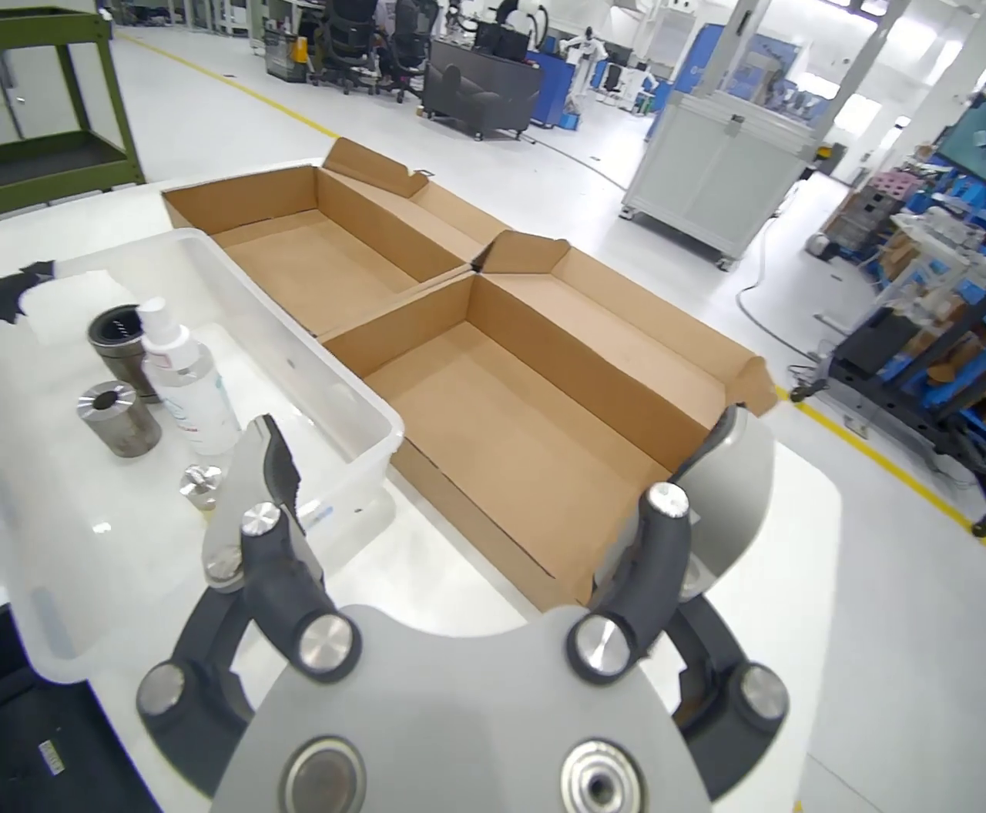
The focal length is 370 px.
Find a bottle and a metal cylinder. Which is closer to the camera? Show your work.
Bottle: at (179, 365), depth ~ 22.8 cm
Metal cylinder: at (111, 407), depth ~ 25.4 cm
Comparison: 22.8 < 25.4
Answer: bottle
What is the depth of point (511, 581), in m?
0.279
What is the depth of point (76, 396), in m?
0.301
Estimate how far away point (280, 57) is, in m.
3.032
